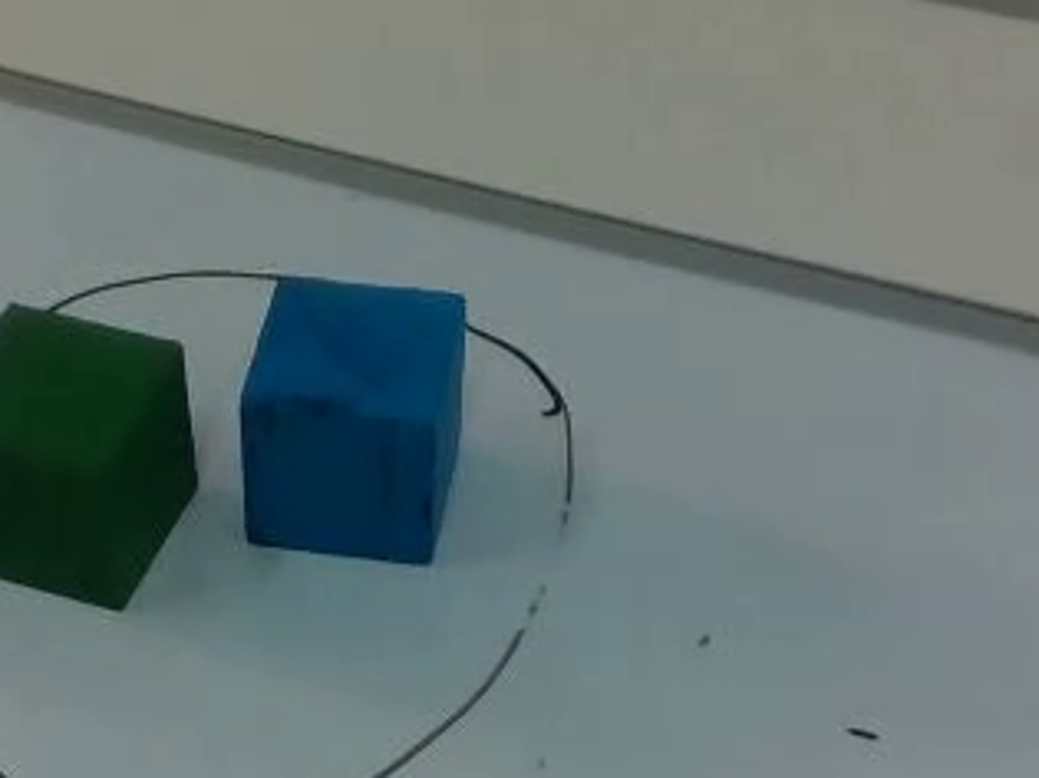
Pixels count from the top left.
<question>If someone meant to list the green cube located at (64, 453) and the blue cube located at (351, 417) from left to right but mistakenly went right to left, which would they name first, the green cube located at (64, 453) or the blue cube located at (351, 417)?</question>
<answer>the blue cube</answer>
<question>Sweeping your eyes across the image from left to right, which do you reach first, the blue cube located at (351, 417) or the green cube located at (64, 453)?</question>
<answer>the green cube</answer>
